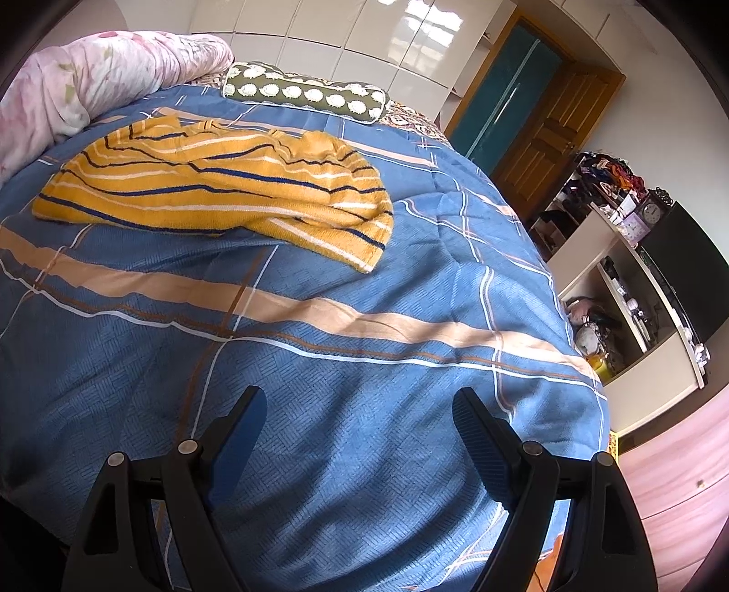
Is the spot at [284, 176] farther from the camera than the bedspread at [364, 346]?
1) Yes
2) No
1
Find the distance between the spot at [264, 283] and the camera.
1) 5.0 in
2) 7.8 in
2
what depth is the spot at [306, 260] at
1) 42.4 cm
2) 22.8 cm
2
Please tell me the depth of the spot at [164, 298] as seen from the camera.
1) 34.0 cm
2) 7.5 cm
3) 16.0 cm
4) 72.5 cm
3
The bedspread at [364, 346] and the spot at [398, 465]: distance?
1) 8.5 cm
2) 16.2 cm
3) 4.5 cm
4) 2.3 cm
1
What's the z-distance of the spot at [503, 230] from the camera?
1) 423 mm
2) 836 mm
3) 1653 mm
1
